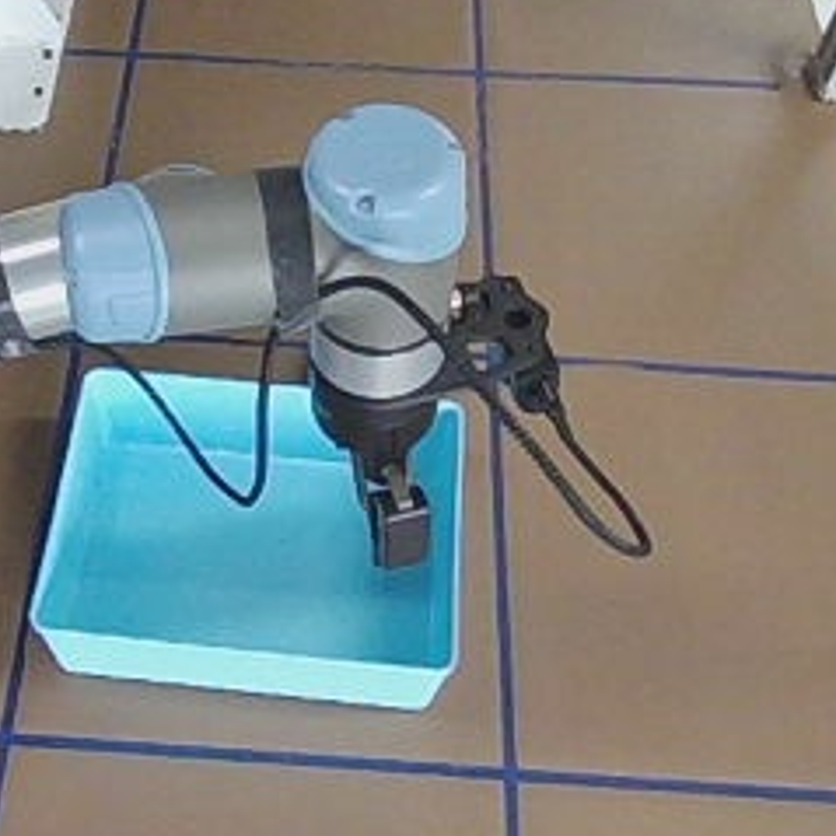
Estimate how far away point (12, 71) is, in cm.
144.2
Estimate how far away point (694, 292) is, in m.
1.287
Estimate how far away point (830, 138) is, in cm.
140.6
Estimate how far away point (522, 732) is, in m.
1.027
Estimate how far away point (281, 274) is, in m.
0.607
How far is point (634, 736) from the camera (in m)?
1.026
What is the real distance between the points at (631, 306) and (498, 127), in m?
0.269
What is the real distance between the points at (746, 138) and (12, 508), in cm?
88.2
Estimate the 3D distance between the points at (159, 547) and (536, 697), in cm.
33.7
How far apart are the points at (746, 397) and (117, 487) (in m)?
0.595
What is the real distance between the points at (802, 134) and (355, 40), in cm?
50.6
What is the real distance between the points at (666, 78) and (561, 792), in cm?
83.5
